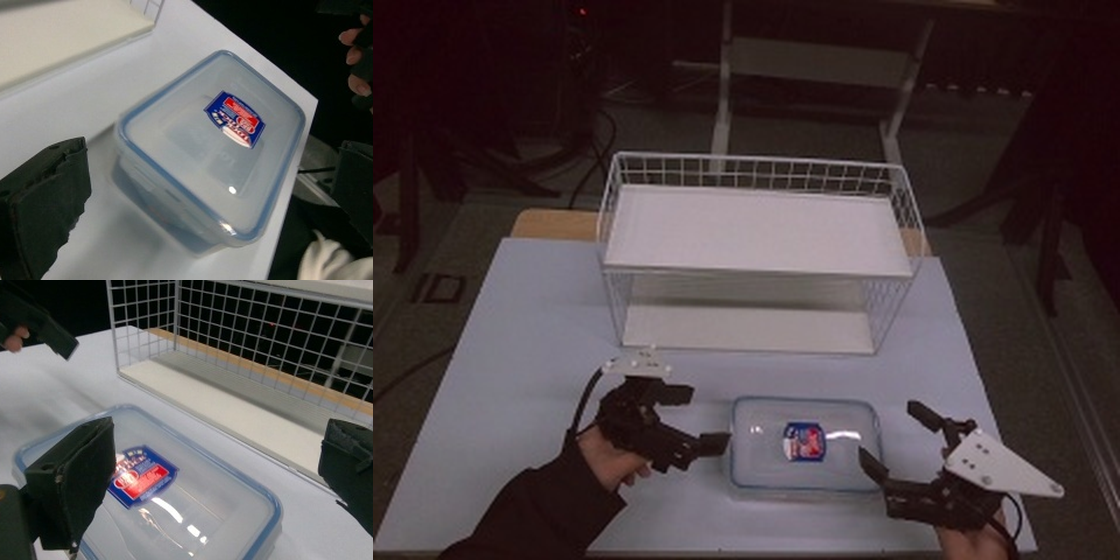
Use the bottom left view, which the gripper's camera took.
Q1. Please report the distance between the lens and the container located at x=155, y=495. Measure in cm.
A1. about 17.8 cm

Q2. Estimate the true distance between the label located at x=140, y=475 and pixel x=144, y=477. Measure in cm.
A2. about 0.4 cm

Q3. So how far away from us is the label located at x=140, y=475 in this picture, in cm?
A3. about 19.2 cm

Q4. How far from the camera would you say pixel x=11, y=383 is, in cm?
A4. about 42.7 cm

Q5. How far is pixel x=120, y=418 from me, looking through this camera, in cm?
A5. about 25.4 cm

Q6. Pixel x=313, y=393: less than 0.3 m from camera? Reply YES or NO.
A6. NO

